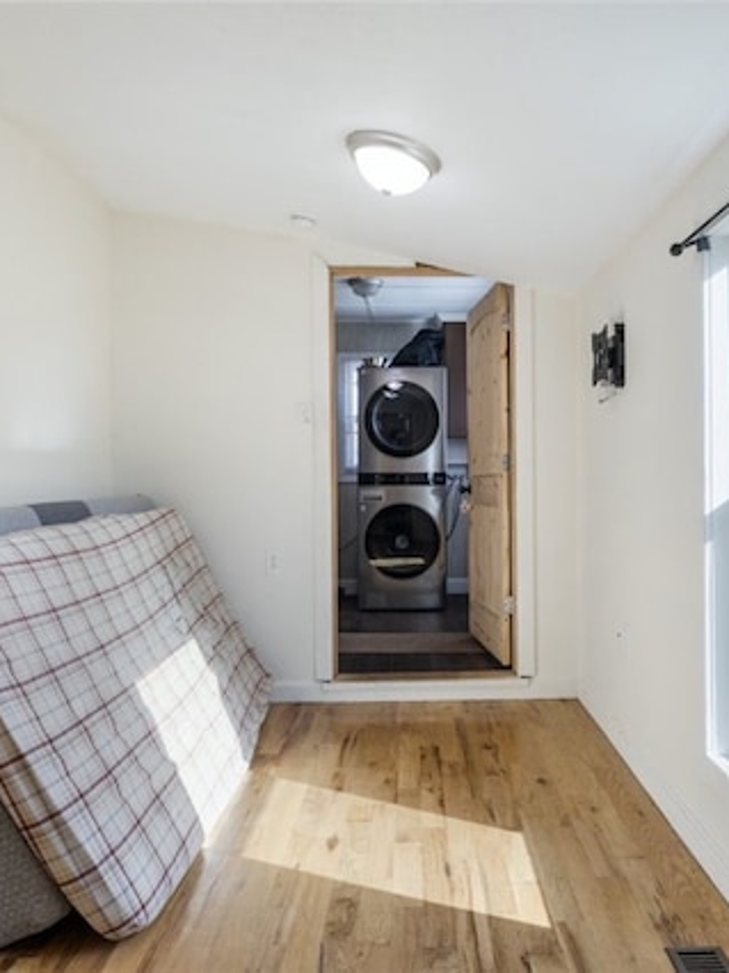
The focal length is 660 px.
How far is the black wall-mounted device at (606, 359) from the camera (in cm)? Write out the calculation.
Edges: (614, 321), (614, 388)
True size ≈ 25.1 cm
Size in the image = 388 - 321 = 67 px
Distance from the camera = focal length × true size / size in the image = 660 × 25.1 / 67 = 247.3 cm
